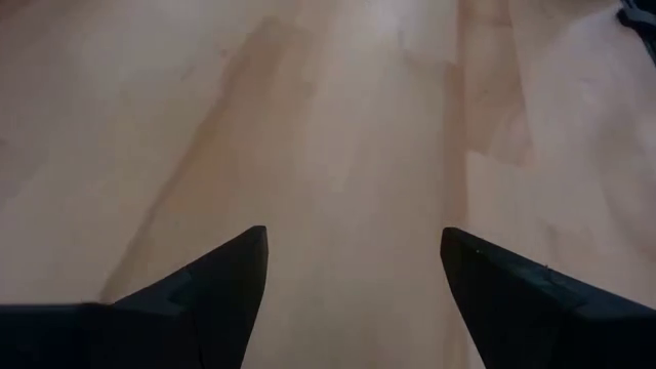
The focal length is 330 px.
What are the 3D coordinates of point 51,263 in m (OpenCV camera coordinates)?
(-0.099, 0.027, 0.117)

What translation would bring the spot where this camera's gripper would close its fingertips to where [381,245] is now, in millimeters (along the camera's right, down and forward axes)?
(13, 7, 41)

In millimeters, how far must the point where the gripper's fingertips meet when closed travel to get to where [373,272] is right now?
39

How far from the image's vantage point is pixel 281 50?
0.665ft

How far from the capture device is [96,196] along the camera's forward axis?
0.435 feet

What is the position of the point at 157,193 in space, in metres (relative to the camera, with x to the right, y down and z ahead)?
(-0.073, 0.002, 0.139)

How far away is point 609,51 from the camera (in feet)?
1.004

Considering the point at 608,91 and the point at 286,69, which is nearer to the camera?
the point at 286,69

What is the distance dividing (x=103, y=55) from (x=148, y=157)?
0.070 meters

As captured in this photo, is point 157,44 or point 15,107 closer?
point 15,107

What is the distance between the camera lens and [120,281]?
119mm

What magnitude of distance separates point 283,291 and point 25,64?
163 millimetres

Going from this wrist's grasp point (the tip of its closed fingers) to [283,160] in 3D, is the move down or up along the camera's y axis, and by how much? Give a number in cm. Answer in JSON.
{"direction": "up", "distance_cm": 3.3}

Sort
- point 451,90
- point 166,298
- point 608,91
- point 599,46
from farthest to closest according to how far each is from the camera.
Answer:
point 599,46, point 608,91, point 451,90, point 166,298

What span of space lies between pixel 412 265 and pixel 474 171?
0.073 m

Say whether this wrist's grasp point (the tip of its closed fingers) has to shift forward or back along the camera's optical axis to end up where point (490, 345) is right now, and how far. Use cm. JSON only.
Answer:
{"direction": "back", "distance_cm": 2.8}

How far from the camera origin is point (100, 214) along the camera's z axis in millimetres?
129

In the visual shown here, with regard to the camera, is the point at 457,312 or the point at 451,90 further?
the point at 451,90

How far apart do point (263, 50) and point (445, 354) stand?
185 mm

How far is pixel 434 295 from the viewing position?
0.471 feet

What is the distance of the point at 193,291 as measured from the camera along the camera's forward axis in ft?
0.207

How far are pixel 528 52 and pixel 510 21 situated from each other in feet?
0.145

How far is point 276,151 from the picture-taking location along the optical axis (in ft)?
0.537

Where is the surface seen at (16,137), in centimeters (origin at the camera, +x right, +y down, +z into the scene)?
(-13.1, -2.1, 13.7)

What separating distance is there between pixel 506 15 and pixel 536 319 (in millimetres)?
317

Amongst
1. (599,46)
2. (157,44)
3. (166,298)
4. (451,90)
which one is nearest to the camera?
(166,298)

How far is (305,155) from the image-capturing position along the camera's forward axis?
0.547ft
